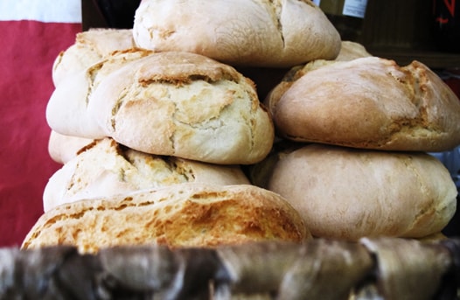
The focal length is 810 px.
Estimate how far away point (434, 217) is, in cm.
105.3
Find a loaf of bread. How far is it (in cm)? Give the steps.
Position in the image: (171, 219)
Opposite edges: (32, 227), (297, 214)
Size in pixels = sqrt((297 - 32)^2 + (227 - 214)^2) = 265 px
True size: about 26.5 cm
Depth = focal length * true size / size in pixels = 810 * 26.5 / 265 = 81.0 cm
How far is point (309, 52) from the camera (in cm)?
117.6
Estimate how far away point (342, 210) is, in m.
1.00
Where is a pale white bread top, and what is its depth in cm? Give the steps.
Position in the image: (127, 173)
Opposite edges: (48, 180), (239, 168)
Size in pixels = sqrt((239 - 48)^2 + (180 - 168)^2) = 191 px
True size: about 23.5 cm
Depth = focal length * true size / size in pixels = 810 * 23.5 / 191 = 99.7 cm
